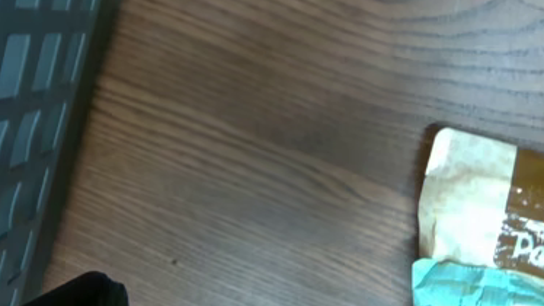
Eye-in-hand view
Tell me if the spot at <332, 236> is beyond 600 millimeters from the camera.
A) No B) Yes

A

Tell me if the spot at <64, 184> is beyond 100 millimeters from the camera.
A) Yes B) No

A

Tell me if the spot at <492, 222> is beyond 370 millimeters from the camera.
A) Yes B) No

B

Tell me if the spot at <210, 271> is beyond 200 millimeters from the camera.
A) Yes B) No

A

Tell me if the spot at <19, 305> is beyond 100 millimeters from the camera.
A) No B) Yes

B

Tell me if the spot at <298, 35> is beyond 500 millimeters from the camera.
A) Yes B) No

B

